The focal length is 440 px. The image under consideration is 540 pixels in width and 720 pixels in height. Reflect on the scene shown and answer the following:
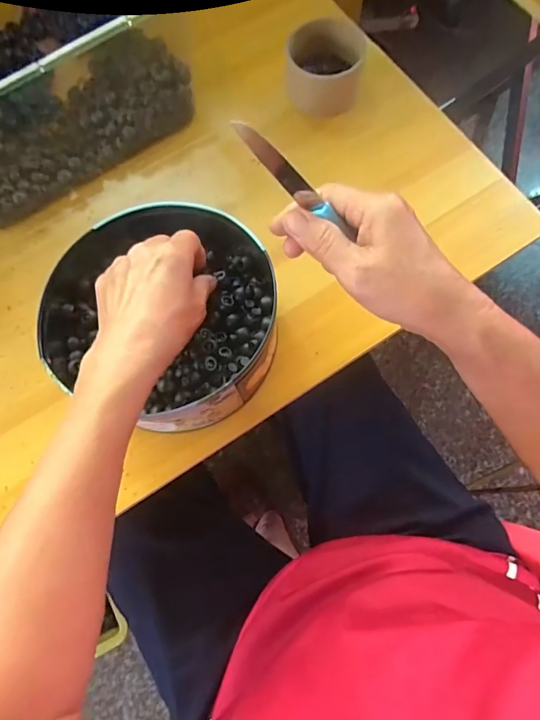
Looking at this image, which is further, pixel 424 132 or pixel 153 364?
pixel 424 132

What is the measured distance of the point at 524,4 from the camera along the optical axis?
53.7cm

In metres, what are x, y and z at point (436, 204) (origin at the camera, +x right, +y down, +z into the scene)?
(0.177, -0.165, 0.471)

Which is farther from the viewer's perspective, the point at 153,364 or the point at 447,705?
the point at 153,364

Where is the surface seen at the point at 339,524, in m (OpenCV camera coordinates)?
(0.075, 0.180, 0.485)

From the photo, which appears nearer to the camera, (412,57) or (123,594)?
(123,594)

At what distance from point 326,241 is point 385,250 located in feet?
0.123

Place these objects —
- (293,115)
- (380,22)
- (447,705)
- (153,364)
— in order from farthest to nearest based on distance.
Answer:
(380,22)
(293,115)
(153,364)
(447,705)

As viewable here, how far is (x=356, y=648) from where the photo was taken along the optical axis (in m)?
0.264

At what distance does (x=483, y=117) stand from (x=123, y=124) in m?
1.020

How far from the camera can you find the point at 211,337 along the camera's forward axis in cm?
39.6

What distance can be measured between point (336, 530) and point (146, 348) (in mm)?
315

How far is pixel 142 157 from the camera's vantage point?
48.5cm

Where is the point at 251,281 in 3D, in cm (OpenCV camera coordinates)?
(-1.7, -7.3, 41.3)

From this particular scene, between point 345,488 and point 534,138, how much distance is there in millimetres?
1144

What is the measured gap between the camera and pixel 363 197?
0.271 meters

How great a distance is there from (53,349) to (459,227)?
41.6 centimetres

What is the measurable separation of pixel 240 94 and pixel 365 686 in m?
0.551

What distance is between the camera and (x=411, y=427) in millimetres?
521

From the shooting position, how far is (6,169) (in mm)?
458

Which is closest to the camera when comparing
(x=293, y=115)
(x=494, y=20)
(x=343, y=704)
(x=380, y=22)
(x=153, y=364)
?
(x=343, y=704)

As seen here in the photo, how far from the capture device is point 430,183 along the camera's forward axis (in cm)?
47.6

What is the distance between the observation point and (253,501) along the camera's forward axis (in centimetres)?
87.6
